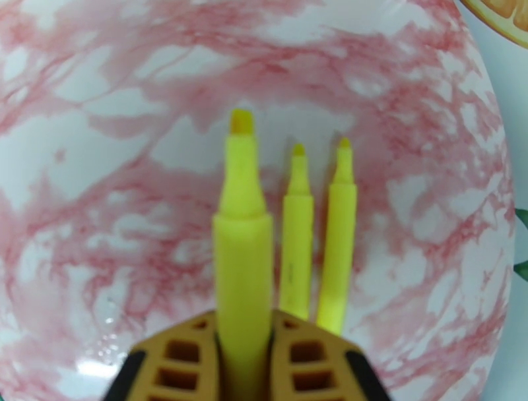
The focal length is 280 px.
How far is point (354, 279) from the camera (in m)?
0.141
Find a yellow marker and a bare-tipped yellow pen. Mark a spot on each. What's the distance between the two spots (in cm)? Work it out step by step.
Yellow marker: at (297, 206), depth ≈ 12.8 cm
Bare-tipped yellow pen: at (340, 220), depth ≈ 13.1 cm
Offset in the image plane ≈ 2.3 cm
Depth offset = 13.1 - 12.8 = 0.3 cm
Total distance = sqrt(offset in the image plane^2 + depth offset^2) = sqrt(2.3^2 + 0.3^2) = 2.3 cm
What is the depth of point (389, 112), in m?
0.153
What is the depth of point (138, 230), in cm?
13.0
